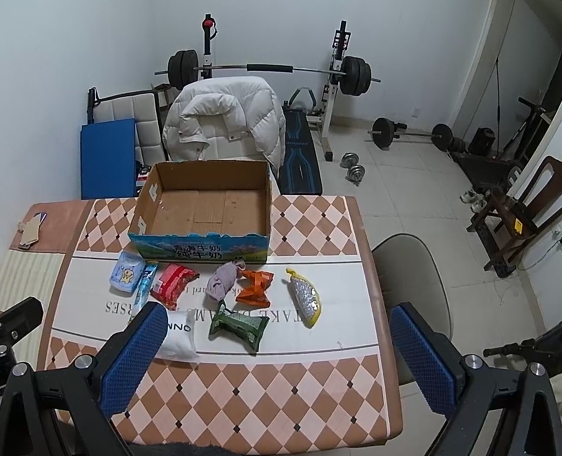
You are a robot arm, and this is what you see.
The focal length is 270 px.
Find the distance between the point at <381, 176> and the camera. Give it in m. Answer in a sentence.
It's 1.99 metres away.
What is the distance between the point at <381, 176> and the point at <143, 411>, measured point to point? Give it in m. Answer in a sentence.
I get 2.08 metres.
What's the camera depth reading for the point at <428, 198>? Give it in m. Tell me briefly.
Somewhere near 1.89 metres.
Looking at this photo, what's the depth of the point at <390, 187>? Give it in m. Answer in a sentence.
The depth is 1.92 metres.
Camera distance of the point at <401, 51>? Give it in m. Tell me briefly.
1.78 metres or so.
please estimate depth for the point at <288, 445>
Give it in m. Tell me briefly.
Looks like 0.39 metres.
